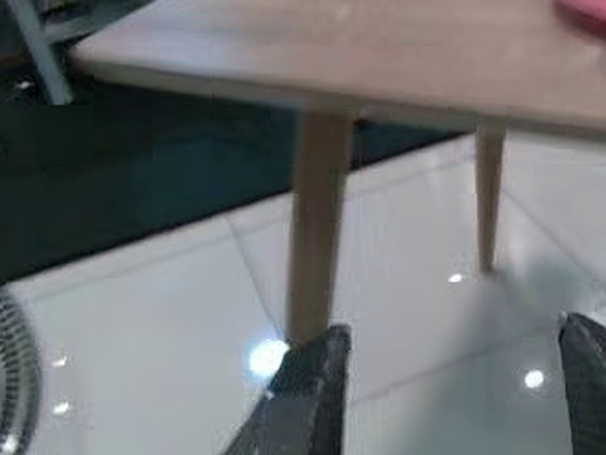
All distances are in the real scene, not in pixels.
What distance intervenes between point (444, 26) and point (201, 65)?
15.1 cm

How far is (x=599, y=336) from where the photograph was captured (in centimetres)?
10.8

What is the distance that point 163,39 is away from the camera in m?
0.527

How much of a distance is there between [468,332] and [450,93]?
30.41 inches

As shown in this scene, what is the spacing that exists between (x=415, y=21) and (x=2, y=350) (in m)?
0.468

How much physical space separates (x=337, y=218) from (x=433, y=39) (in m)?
0.216

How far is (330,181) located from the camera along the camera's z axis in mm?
605

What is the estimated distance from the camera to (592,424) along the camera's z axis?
82 mm

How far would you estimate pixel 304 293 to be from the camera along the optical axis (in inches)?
25.74

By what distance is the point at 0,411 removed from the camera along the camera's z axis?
0.692m

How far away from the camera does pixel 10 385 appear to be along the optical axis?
0.695m

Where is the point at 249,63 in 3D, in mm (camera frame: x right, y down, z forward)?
(-31, -100, 464)

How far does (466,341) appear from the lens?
3.579 ft

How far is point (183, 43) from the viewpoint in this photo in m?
0.513

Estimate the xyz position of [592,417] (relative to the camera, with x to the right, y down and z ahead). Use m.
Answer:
(0.033, 0.022, 0.082)

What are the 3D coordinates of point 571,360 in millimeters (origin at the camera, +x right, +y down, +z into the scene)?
(35, 17, 95)

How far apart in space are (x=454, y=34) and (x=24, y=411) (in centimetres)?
50.2
